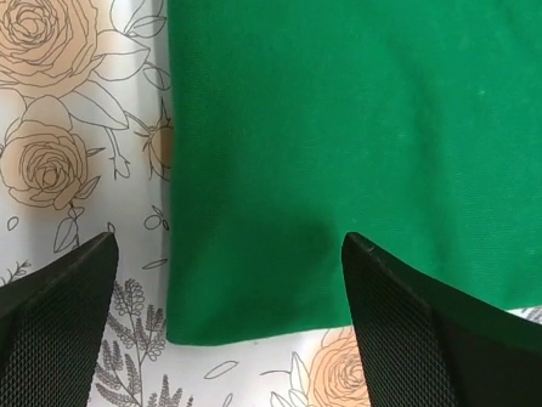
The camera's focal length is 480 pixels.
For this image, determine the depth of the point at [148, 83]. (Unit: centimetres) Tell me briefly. Maybe 14.7 centimetres.
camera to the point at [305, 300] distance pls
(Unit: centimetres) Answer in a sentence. It's 16.2 centimetres away.
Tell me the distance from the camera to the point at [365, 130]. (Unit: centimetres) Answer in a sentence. The point at [365, 130] sits about 15.7 centimetres away.
